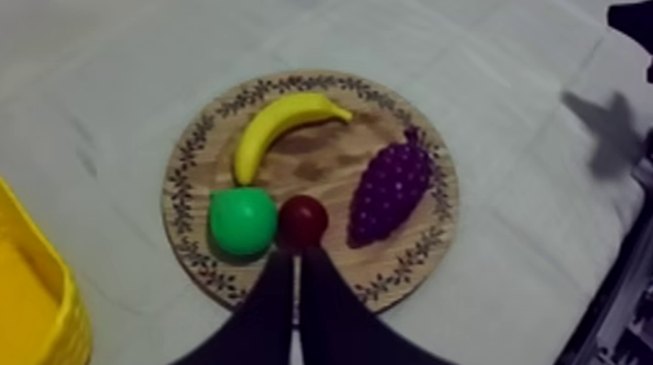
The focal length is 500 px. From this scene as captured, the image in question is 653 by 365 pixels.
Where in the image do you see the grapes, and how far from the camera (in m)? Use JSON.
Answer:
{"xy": [391, 190], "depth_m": 0.502}

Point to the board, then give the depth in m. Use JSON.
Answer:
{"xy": [433, 255], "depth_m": 0.506}

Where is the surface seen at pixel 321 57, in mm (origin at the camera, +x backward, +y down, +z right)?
(-666, -169, -6)

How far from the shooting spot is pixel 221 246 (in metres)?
0.482

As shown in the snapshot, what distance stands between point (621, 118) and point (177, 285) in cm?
63.4

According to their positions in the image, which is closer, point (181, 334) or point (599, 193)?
point (181, 334)

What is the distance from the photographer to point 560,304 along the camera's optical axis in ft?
1.610

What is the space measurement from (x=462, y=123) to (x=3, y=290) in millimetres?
584

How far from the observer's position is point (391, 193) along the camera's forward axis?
0.502m

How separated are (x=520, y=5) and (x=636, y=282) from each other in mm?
486

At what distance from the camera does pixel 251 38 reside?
0.682 m

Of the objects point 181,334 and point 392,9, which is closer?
point 181,334

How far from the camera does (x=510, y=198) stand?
557 mm

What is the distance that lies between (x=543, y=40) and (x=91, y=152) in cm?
67.5

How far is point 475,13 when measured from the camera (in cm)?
73.6

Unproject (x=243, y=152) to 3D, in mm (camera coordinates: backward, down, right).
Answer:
(-538, -33, -90)

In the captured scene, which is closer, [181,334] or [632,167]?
[181,334]

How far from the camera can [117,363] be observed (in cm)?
44.1

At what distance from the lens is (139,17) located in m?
0.704
